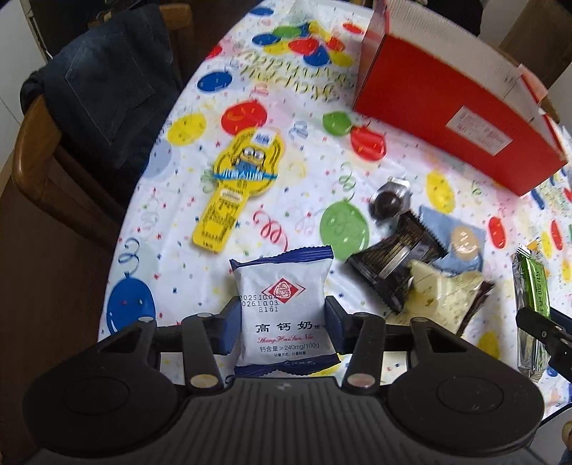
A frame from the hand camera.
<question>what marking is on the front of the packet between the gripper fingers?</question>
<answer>It has a red diamond-shaped logo above some small print.</answer>
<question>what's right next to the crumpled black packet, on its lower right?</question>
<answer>a crumpled cream-yellow wrapper</answer>
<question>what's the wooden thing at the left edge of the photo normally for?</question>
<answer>sitting on</answer>
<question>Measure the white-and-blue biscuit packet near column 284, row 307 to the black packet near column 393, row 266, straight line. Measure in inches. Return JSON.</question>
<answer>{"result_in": 3.6}</answer>
